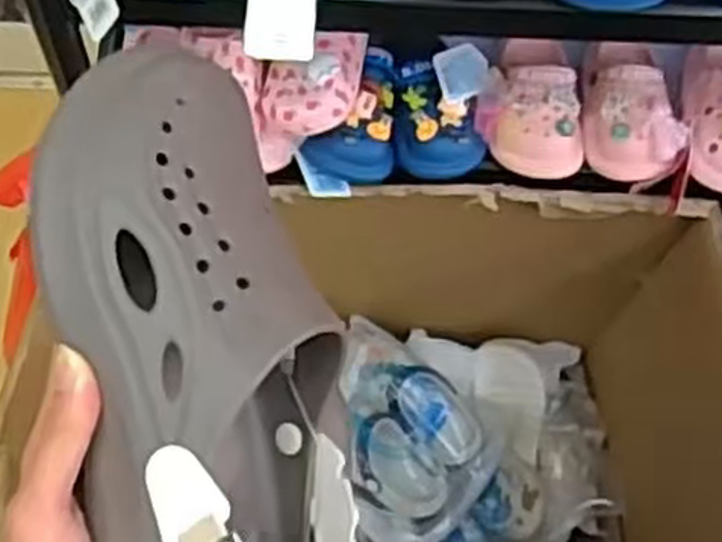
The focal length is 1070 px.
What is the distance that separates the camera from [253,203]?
0.454m

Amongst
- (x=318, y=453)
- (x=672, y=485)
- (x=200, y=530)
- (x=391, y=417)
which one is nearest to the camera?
(x=200, y=530)

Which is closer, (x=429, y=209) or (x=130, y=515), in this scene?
(x=130, y=515)

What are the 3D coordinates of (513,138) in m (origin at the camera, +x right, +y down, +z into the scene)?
(0.141, -0.123, 0.991)

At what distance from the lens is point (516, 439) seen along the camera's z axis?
1.362 metres

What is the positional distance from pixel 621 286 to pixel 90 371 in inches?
38.71

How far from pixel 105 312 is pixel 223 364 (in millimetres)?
53

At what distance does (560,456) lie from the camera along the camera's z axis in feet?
4.446

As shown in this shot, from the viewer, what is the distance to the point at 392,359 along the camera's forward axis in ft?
4.292

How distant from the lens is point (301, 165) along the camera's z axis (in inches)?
38.40

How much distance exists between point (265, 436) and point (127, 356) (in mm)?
91

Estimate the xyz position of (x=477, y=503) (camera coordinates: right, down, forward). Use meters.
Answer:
(0.138, 0.277, 1.299)

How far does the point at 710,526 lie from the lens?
94.8 cm

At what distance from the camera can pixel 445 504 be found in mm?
1239

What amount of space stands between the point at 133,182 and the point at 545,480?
3.370 ft

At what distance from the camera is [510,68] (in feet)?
3.307

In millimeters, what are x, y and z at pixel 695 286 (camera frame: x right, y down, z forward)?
(319, 15, 1041)

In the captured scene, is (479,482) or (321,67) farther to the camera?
(479,482)

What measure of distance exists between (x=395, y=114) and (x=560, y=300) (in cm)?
46.1

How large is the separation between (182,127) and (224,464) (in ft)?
0.485

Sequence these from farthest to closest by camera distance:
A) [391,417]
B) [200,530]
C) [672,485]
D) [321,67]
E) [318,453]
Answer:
[391,417] > [672,485] > [321,67] > [318,453] > [200,530]

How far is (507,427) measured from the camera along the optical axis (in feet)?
4.461

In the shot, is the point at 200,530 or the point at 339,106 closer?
the point at 200,530
